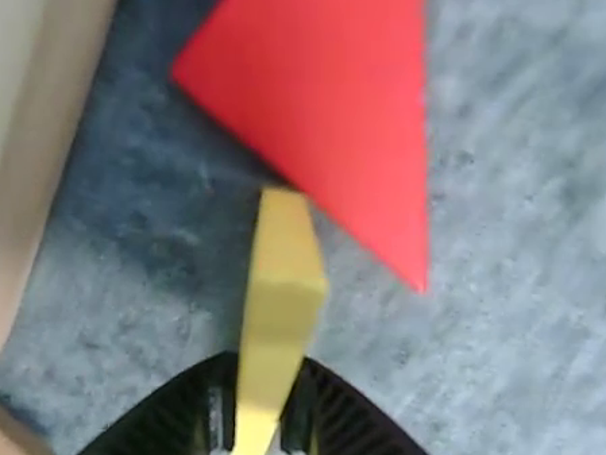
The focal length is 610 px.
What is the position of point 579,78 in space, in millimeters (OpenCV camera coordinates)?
(54, -29, 122)

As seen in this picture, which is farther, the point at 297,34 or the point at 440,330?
the point at 440,330

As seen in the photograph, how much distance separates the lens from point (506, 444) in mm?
143

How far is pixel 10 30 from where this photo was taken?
110 mm

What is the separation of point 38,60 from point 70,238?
0.037 m

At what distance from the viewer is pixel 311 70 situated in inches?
4.43

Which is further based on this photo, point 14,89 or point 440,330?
point 440,330

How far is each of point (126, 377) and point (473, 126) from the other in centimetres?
9.4

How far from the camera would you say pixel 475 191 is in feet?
0.417

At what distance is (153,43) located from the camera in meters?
0.120

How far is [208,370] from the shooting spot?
0.370ft

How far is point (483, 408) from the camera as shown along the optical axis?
0.460 ft

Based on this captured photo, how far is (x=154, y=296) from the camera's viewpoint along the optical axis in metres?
0.133

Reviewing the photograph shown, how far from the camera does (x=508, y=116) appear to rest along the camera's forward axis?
123 mm

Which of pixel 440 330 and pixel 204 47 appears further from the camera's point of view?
pixel 440 330

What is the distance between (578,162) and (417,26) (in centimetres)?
4.5

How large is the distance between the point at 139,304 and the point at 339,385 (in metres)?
0.048

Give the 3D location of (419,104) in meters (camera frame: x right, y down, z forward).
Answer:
(0.021, -0.023, 0.114)

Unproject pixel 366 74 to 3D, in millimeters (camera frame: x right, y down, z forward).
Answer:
(12, -28, 112)

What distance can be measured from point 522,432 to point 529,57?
8.4cm
